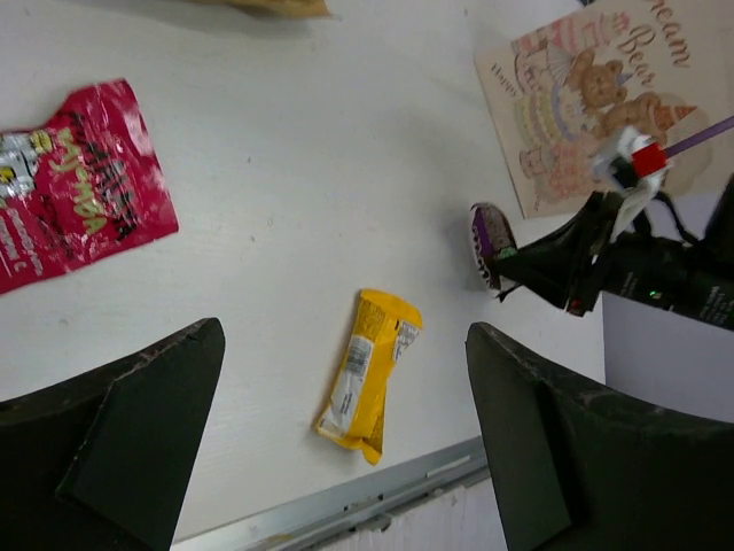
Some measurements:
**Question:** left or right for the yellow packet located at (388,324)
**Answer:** Right.

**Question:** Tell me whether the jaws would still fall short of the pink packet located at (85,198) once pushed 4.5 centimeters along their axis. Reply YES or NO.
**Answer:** YES.

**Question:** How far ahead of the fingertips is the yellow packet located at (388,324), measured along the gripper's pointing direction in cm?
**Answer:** 12.4 centimeters.

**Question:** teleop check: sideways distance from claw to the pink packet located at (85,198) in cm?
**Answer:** Left 13.9 centimeters.

